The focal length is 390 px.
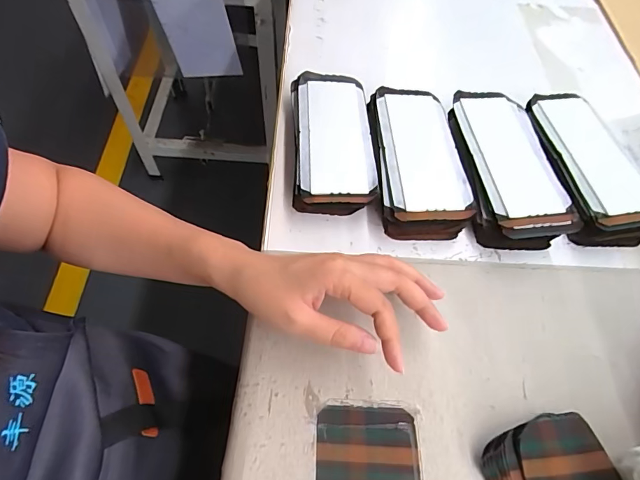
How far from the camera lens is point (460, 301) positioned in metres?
0.338

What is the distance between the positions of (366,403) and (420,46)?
54.2cm

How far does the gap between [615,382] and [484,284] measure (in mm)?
119

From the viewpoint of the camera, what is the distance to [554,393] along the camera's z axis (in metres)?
0.306

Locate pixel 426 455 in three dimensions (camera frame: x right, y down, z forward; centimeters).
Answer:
(7.5, 15.3, 28.1)

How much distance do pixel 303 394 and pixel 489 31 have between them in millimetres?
581

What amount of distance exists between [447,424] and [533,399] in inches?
2.77

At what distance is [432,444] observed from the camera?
0.935ft

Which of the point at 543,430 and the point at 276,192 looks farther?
the point at 276,192

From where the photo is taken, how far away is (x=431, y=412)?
11.68 inches

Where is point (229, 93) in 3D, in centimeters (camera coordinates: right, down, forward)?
(-25.4, -40.7, 109.1)

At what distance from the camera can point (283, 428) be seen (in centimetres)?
28.3

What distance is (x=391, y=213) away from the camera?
35.6cm

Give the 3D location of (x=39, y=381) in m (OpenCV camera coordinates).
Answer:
(-0.169, 0.085, 0.233)

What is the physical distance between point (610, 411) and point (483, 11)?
1.839 ft

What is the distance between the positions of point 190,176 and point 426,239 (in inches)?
37.74

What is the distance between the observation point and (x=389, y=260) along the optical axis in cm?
31.5

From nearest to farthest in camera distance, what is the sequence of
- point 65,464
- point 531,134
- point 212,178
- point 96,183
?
point 65,464 → point 96,183 → point 531,134 → point 212,178

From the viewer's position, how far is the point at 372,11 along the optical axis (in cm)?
56.9

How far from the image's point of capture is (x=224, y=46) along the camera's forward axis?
81.5 cm

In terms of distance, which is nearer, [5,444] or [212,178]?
[5,444]

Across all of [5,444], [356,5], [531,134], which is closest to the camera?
[5,444]
